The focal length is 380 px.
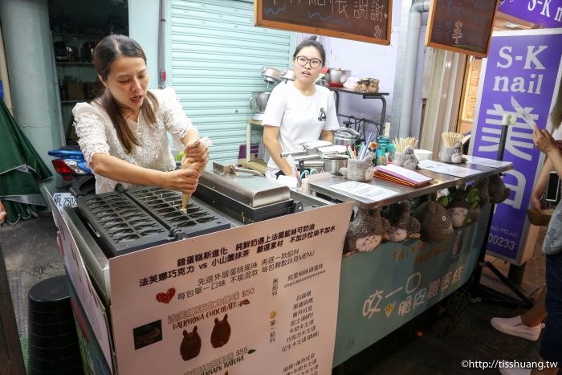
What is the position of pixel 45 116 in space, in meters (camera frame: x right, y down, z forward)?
(-2.78, -0.84, 4.52)

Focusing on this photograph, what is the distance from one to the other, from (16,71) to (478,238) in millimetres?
4978

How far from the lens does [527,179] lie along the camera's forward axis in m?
3.33

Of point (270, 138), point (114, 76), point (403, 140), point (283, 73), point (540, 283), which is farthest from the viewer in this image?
point (283, 73)

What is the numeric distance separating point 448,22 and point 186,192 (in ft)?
7.66

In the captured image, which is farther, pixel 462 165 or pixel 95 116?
pixel 462 165

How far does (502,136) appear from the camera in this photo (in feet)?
9.77

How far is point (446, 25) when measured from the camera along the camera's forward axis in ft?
9.01

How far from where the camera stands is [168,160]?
209 cm

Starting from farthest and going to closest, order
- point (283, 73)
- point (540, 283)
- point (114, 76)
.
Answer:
point (283, 73) > point (540, 283) > point (114, 76)

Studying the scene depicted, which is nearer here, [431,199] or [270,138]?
[431,199]

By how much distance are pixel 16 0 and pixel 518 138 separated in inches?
207

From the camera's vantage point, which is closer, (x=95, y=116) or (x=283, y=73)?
(x=95, y=116)

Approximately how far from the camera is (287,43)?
19.0 feet

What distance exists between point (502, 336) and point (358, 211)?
75.0 inches

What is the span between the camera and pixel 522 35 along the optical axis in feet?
10.7

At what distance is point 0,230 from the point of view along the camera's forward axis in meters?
4.21

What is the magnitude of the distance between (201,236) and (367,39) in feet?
5.90

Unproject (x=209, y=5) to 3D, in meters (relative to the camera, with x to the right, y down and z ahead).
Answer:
(-0.90, -2.29, 4.80)

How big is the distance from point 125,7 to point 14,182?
3339 mm

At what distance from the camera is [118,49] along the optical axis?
1.67 m

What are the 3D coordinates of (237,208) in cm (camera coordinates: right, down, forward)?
(-18, 8, 154)

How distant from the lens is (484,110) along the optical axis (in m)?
3.57
